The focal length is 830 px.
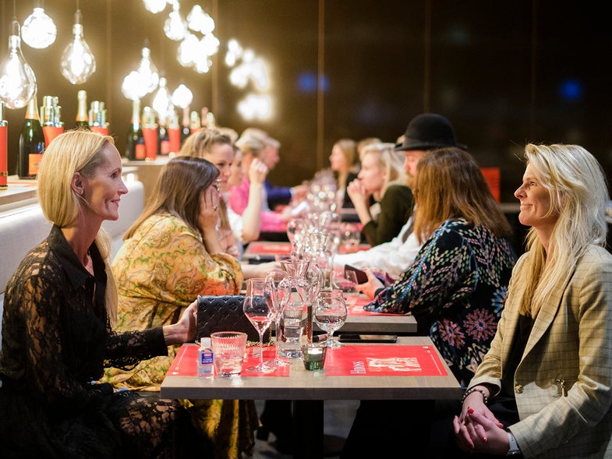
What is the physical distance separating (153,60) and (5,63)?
4743mm

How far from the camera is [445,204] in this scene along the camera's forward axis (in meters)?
3.29

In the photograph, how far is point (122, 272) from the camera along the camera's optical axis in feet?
10.0

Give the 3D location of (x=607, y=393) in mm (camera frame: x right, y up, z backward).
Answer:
(774, -420, -2116)

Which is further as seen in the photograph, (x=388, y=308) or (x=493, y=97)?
(x=493, y=97)

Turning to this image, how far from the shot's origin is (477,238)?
10.2 ft

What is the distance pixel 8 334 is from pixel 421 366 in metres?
1.13

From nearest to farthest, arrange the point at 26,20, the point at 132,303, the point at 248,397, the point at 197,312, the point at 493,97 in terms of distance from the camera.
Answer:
1. the point at 248,397
2. the point at 197,312
3. the point at 132,303
4. the point at 26,20
5. the point at 493,97

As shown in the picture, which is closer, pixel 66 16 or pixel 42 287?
pixel 42 287

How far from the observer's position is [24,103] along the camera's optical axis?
3.25m

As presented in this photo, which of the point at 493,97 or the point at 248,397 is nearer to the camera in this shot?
the point at 248,397

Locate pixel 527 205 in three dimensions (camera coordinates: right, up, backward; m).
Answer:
(0.64, 0.07, -2.40)

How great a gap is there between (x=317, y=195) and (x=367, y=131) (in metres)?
3.84

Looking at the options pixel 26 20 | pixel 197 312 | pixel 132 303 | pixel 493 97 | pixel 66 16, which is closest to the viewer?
pixel 197 312

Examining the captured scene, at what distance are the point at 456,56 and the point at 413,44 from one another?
0.55 m

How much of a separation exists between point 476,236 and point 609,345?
1054 millimetres

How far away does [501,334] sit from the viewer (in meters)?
2.57

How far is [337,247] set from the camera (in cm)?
509

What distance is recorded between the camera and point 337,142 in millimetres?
10249

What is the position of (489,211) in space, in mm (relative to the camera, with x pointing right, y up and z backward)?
(728, 71, -3282)

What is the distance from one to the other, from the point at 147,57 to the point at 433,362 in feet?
10.8

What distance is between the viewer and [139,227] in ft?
10.5

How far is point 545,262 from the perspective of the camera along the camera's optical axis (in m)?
2.46
